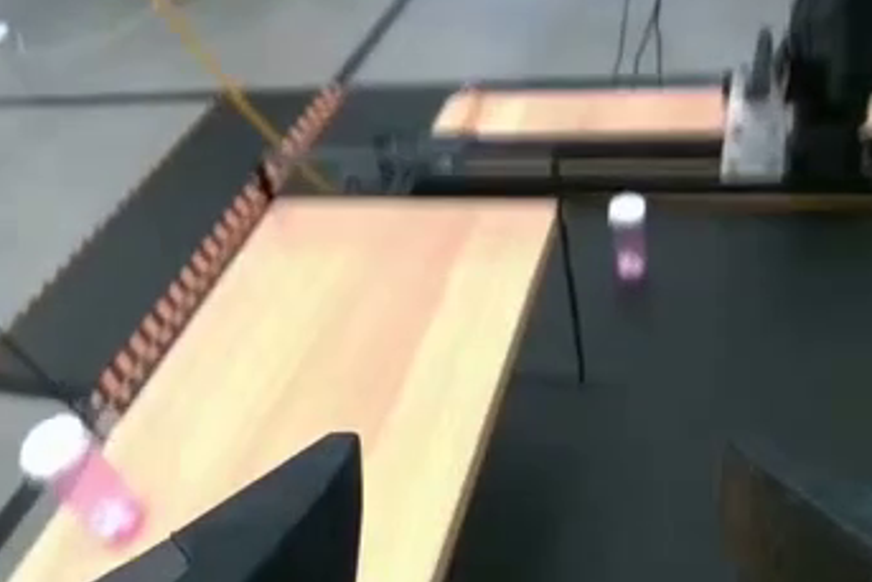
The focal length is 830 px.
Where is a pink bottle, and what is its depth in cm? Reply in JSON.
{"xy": [62, 453], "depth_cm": 33.5}
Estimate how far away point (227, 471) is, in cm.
39.1
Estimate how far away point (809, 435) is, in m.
0.52
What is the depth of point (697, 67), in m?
2.46
